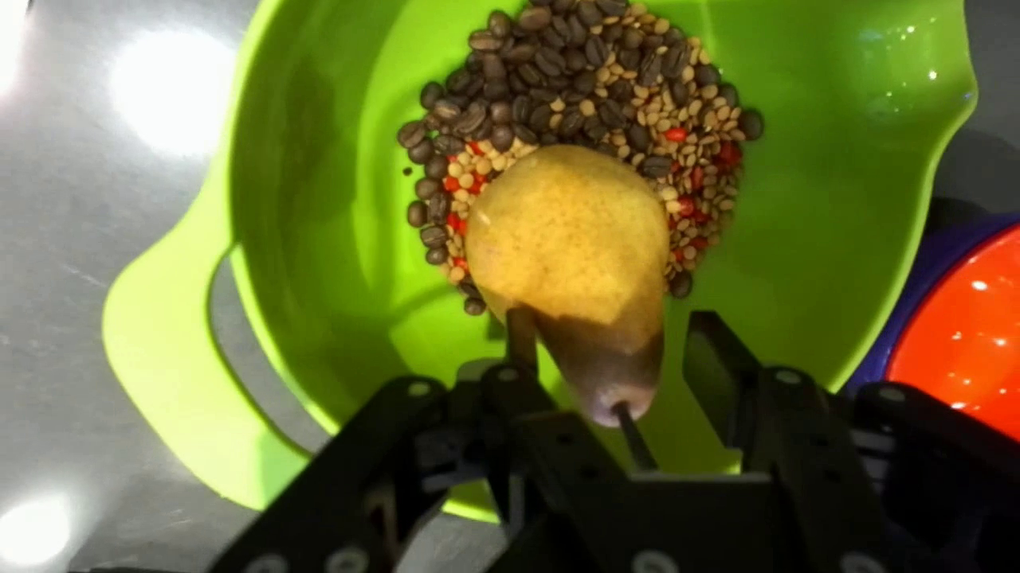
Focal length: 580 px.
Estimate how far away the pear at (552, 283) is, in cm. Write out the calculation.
True span ≈ 5.9 cm
Endpoints: (474, 279), (666, 290)
Apparent span = √((666 - 474)² + (290 - 279)²) = 192 px
Depth = focal length · true span / apparent span = 580 · 5.9 / 192 = 17.8 cm
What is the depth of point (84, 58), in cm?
19.9
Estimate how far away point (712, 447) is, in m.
0.195
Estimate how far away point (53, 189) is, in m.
0.210
